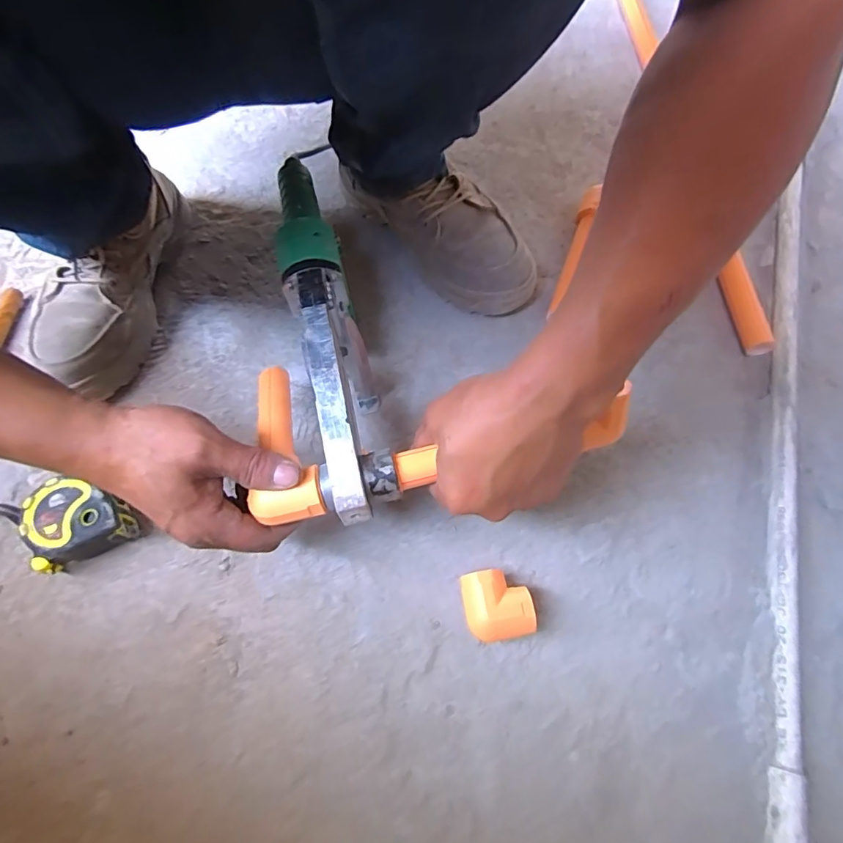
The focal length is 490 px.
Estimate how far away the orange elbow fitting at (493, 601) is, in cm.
37.6
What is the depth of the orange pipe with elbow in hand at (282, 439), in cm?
37.0
